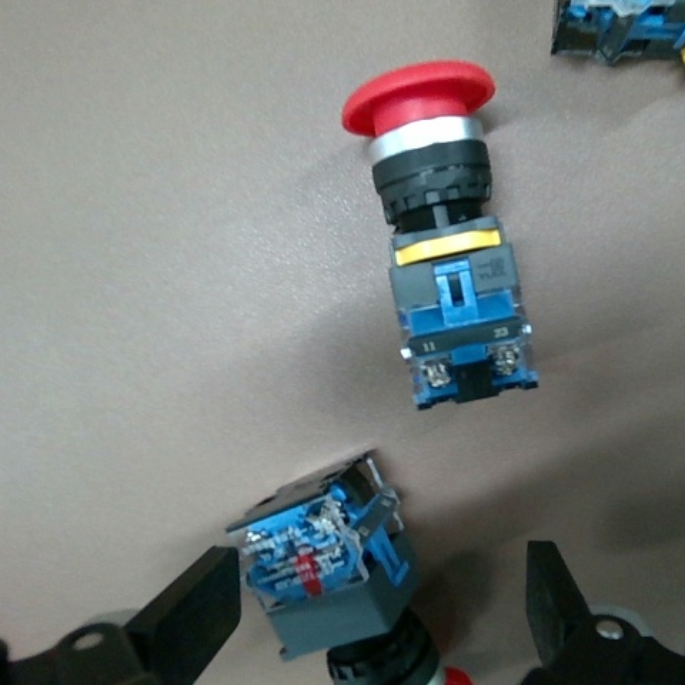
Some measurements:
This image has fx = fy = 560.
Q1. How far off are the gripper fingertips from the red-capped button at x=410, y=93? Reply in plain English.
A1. The red-capped button at x=410, y=93 lies roughly 13 cm from the fingertips.

